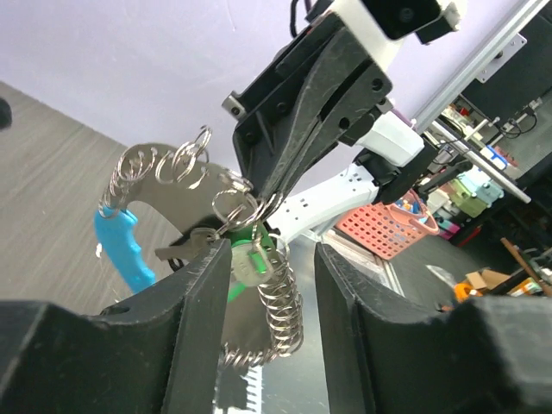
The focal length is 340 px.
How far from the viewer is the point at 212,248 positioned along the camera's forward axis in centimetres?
12.9

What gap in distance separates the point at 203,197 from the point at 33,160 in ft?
1.694

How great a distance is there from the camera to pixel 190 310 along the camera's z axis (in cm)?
7.6

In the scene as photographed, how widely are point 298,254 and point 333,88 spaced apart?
614 mm

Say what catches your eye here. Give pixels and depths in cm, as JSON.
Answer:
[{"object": "green-tagged key", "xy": [246, 260], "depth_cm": 18.2}]

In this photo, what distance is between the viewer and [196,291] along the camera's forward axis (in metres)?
0.087

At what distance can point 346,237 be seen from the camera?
3.277 feet

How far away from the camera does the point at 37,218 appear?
1.543 ft

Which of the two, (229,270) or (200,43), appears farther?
(200,43)

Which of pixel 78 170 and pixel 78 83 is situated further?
pixel 78 83

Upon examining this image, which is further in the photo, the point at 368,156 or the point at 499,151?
the point at 499,151

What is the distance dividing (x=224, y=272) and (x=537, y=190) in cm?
555.2

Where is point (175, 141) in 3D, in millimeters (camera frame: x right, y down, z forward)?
(-228, -151, 764)

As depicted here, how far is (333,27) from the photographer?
205 mm

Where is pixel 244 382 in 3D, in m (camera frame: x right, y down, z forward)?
(-0.044, 0.244, 0.471)

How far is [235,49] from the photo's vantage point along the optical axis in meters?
0.662

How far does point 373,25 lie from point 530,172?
5296mm

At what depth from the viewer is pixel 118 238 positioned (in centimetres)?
18.1
